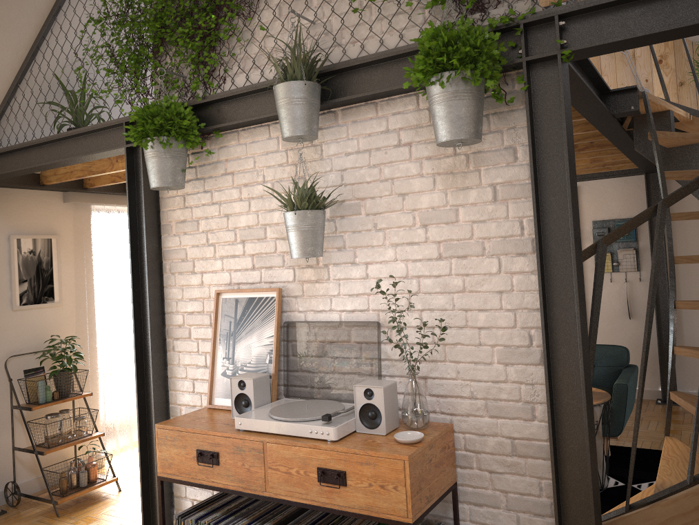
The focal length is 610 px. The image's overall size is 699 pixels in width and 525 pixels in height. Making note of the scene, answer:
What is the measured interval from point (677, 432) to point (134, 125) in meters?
5.01

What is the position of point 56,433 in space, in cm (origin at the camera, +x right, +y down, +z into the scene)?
(-214, 124, 451)

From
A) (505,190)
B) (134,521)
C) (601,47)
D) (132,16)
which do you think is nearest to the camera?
(601,47)

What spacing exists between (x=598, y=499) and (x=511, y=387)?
49 centimetres

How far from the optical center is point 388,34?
2.63m

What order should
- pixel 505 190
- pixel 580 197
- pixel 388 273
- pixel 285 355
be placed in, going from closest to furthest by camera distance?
1. pixel 505 190
2. pixel 388 273
3. pixel 285 355
4. pixel 580 197

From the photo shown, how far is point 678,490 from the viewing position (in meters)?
2.29

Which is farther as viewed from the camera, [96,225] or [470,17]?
[96,225]

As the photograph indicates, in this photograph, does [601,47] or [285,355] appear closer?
[601,47]

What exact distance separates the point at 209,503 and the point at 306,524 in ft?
1.83

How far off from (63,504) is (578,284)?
4.07 m

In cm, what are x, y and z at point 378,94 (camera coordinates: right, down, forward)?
(13, -72, 259)

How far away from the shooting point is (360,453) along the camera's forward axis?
225 cm

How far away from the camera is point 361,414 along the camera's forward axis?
246 centimetres

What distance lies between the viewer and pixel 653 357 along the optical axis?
6.44 metres

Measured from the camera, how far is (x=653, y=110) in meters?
3.66

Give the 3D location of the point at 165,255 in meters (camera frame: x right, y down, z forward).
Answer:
(-1.01, -0.04, 3.37)

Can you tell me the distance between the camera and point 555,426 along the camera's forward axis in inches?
90.3

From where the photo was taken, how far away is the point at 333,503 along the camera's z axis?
7.59 feet

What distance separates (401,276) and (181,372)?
1435mm

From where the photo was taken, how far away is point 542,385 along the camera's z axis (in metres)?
2.36

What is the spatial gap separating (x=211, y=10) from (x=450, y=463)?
8.07ft
